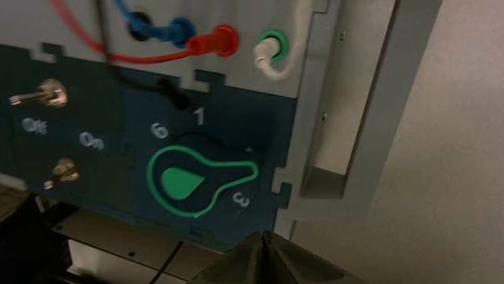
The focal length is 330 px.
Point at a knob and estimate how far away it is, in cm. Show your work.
Position in the image: (189, 182)
Opposite edges: (148, 163), (246, 195)
Size in pixels = √((246 - 148)² + (195 - 163)²) = 103 px
Physical size ≈ 5.7 cm
Distance from the camera = focal length × physical size / size in pixels = 330 × 5.7 / 103 = 18.3 cm
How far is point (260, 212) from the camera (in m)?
0.194
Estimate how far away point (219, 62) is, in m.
0.161
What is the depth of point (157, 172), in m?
0.180
